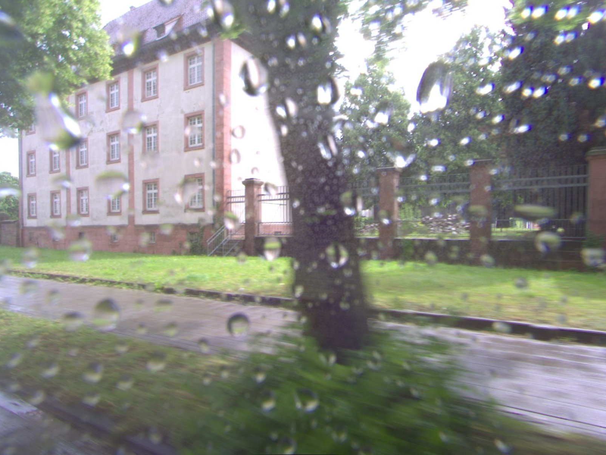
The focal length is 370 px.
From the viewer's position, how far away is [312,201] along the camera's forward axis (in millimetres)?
2436

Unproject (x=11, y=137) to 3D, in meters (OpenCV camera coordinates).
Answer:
(-9.81, -2.89, 12.38)

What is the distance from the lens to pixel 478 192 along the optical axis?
43.7 feet

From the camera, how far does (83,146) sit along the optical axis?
1054 inches

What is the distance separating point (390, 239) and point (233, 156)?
9.89m

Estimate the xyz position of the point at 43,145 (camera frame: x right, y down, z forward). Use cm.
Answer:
(-2071, -628, 2942)

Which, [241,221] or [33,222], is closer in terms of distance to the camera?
[241,221]

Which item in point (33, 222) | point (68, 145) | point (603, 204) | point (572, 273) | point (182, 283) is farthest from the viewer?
point (33, 222)

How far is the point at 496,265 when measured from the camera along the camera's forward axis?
42.5 ft

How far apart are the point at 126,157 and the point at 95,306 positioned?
63.3 feet

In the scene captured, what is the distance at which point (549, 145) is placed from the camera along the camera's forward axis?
39.8ft

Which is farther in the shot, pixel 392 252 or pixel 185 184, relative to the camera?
pixel 185 184

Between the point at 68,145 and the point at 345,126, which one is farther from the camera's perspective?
the point at 68,145

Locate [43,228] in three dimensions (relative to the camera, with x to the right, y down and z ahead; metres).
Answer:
(-20.75, 0.06, 29.34)

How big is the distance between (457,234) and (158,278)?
1170 cm

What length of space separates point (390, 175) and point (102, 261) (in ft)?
38.9

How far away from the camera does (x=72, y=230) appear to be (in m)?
27.2

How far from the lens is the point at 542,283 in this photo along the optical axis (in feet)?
27.6

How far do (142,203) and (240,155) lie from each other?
736cm

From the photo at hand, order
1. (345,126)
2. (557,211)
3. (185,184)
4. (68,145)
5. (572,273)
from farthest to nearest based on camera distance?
(68,145) → (185,184) → (557,211) → (572,273) → (345,126)

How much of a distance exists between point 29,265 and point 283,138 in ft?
46.9

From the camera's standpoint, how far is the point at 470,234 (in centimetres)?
1349

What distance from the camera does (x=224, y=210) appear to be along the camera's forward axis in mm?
19566
